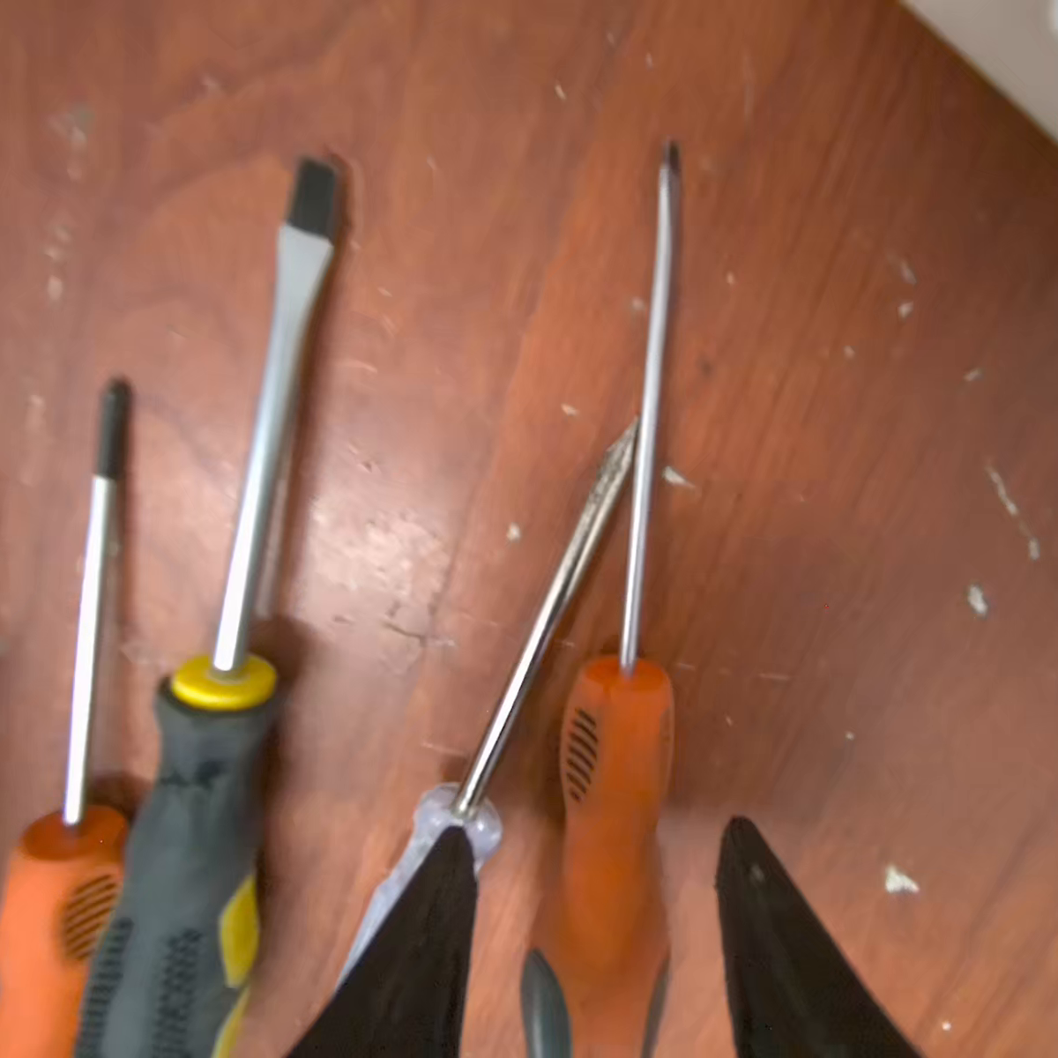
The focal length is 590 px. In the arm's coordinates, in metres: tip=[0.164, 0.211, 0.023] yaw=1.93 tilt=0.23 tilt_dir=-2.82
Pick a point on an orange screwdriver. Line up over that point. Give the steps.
Orange screwdriver: pixel (592, 982)
Where the gripper would land: (595, 845)
Error right in the image: about 0.000 m
Error up in the image: about -0.020 m
Image right, in the arm's axes = (cos(yaw), sin(yaw)) = (cos(1.93), sin(1.93)) = (-0.352, 0.936)
Image up, in the arm's axes = (-sin(yaw), cos(yaw)) = (-0.936, -0.352)
Move = error right * image right + error up * image up = 0.000 * (-0.352, 0.936) + (-0.020) * (-0.936, -0.352) = (0.019, 0.007) m
New position = tip + move = (0.164, 0.211) + (0.019, 0.007) = (0.183, 0.218) m
Distance to move = sqrt(0.019^2 + 0.007^2) = 0.02025 m
Lined up before the move (within 0.02 m)? 0.02025 >= 0.02, so no
